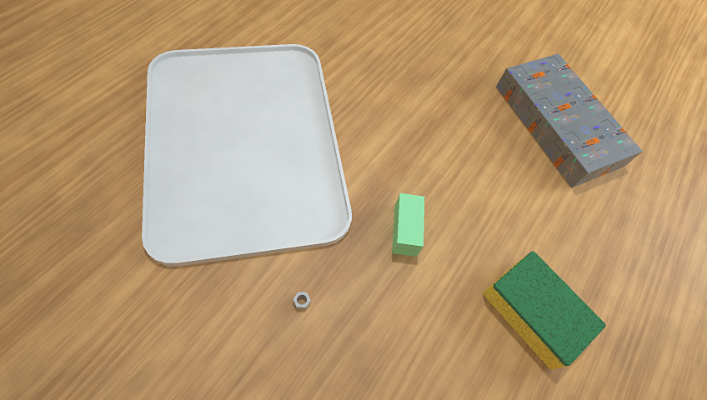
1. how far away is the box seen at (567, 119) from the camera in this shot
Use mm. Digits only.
571
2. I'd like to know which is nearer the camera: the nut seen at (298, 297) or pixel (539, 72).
nut seen at (298, 297)
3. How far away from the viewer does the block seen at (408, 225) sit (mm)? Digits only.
479
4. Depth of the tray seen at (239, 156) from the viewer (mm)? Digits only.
531
